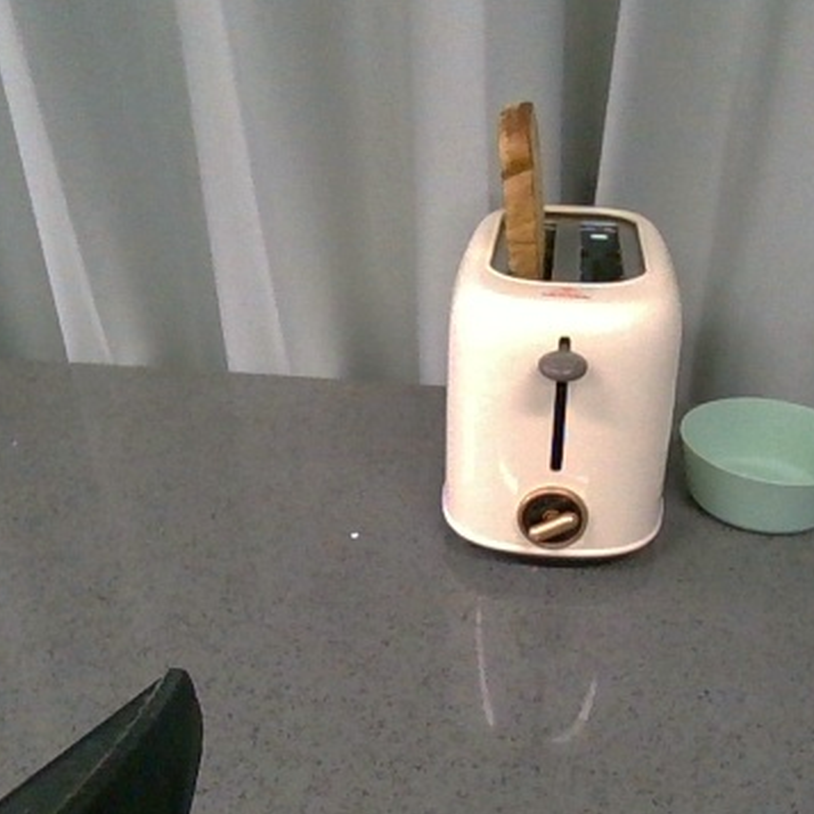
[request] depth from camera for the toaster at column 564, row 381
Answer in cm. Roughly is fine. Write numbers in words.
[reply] Forty-six centimetres
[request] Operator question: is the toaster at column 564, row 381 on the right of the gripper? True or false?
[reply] True
